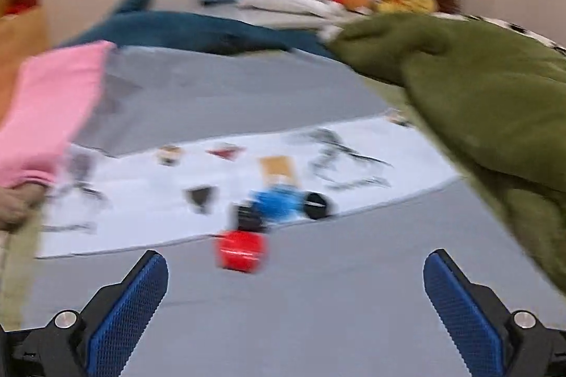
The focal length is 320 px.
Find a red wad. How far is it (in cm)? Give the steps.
Position in the image: (240, 250)
Edges: (214, 247), (265, 254)
Span in pixels = sqrt((265 - 214)**2 + (254 - 247)**2) = 51 px
Real span ~ 8.1 cm
Distance = focal length * real span / span in pixels = 320 * 8.1 / 51 = 50.8 cm
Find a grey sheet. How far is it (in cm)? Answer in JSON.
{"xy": [297, 344], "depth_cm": 38.4}
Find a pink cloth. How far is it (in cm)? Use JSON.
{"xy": [46, 114], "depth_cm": 70.1}
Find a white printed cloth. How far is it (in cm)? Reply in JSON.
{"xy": [172, 198], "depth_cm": 59.0}
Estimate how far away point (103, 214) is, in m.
0.543
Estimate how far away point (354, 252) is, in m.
0.517
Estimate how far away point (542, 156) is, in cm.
46.9
